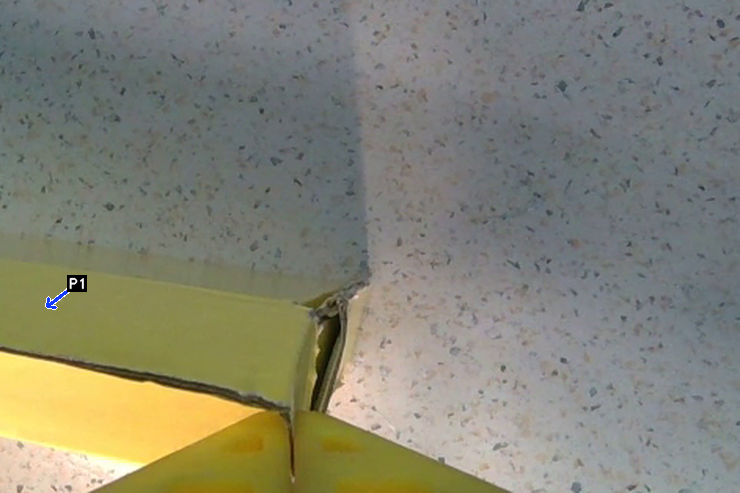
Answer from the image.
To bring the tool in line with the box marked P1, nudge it left.
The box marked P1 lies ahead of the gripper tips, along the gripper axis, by 0.7 in.
